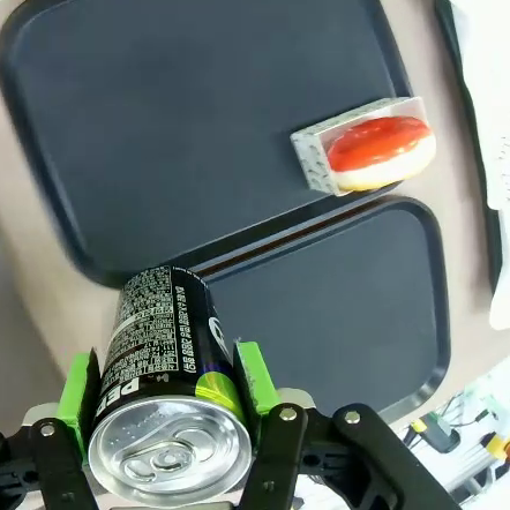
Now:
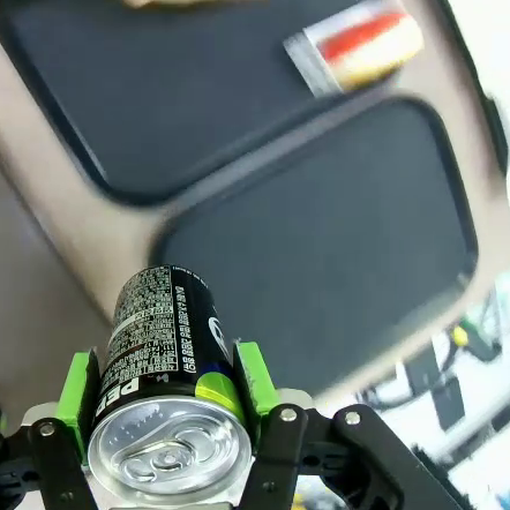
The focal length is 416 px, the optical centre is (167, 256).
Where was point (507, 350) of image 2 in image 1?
[465, 439]
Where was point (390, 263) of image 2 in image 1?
[358, 363]
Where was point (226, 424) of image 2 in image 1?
moved
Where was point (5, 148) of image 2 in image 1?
out of view
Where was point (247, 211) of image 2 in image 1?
[222, 300]
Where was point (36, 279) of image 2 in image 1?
[3, 332]
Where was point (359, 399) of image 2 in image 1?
hidden
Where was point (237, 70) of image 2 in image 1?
[235, 157]
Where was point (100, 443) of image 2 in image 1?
moved
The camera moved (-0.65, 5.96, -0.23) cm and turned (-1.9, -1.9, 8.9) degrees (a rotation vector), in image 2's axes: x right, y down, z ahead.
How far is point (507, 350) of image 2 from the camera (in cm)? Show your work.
In image 1: (465, 439)
Lens distortion: too large to triangulate
Depth ≈ 64.4 cm
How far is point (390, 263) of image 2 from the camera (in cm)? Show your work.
In image 1: (358, 363)
Lens distortion: too large to triangulate
Depth ≈ 40.5 cm
